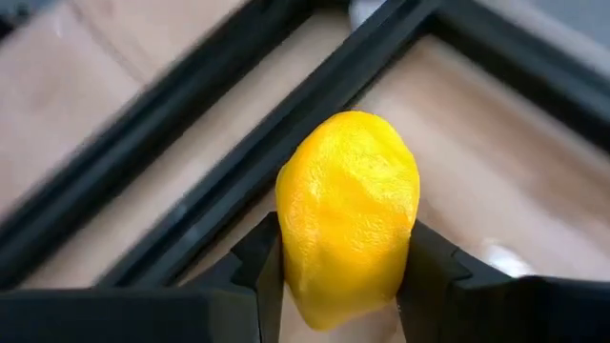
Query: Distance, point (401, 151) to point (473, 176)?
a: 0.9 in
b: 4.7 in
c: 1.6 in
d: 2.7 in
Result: d: 2.7 in
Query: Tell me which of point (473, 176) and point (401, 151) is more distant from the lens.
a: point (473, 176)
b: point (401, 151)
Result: a: point (473, 176)
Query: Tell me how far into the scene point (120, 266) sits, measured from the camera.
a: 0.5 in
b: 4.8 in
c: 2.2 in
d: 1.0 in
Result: b: 4.8 in
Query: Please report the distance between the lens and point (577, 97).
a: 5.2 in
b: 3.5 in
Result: a: 5.2 in
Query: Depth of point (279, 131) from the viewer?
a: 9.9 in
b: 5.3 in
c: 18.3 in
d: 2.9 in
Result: b: 5.3 in
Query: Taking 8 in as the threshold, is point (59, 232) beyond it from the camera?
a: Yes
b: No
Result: b: No
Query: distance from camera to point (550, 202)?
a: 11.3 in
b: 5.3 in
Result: b: 5.3 in
